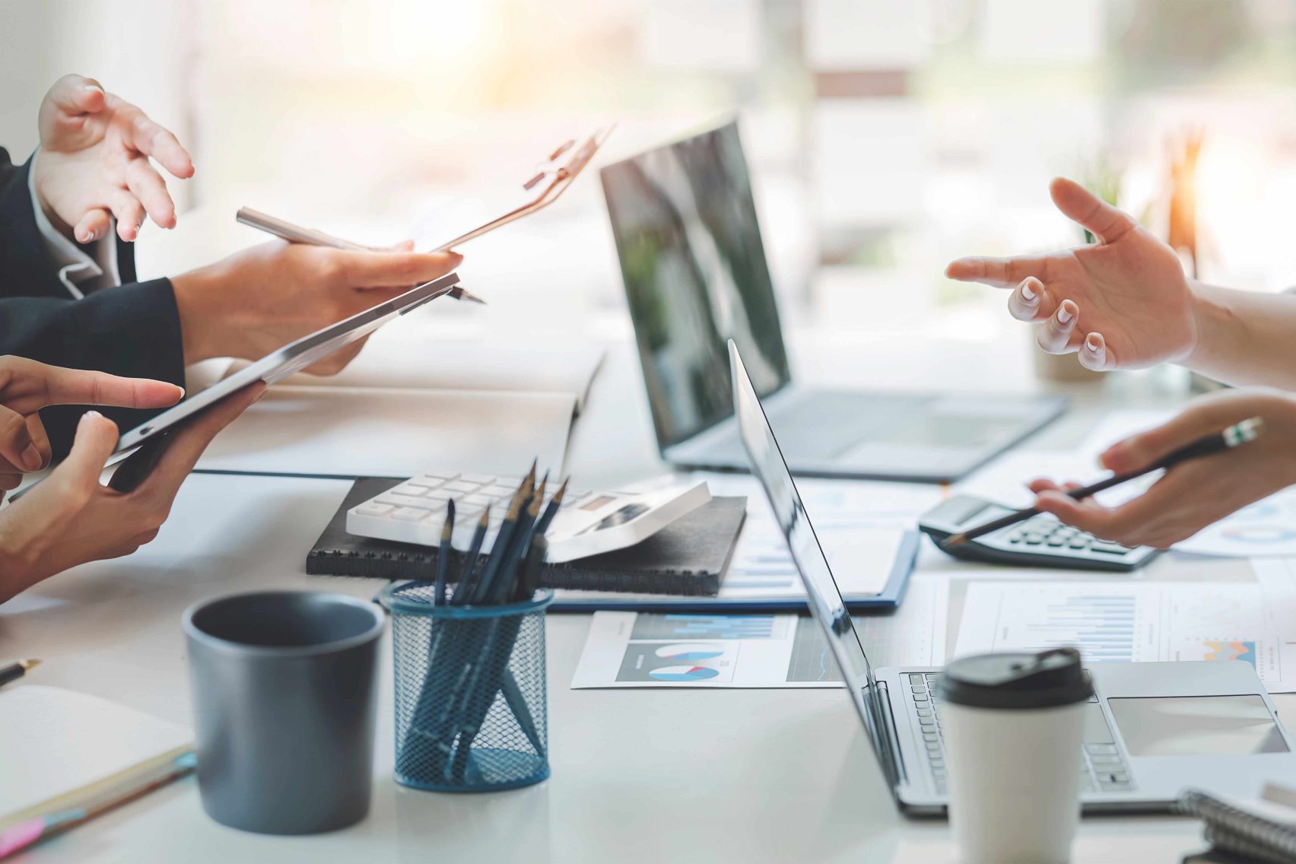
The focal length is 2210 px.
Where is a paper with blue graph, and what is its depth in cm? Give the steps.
Pixel: (753, 645)
Opposite edges: (577, 664), (943, 629)
Size in pixels = √((943 − 577)² + (664 − 629)²) = 368 px
Real size ≈ 21.2 cm
Depth = focal length × real size ÷ size in pixels = 2210 × 21.2 ÷ 368 = 127.3 cm
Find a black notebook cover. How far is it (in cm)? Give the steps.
Pixel: (616, 570)
Opposite edges: (312, 547), (729, 555)
Size in pixels = √((729 − 312)² + (555 − 547)²) = 417 px
Real size ≈ 26.1 cm
Depth = focal length × real size ÷ size in pixels = 2210 × 26.1 ÷ 417 = 138.3 cm
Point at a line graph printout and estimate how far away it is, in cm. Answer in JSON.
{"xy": [1138, 627], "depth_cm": 130.5}
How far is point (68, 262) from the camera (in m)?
1.480
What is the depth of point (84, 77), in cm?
146.1
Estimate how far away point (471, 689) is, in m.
1.059
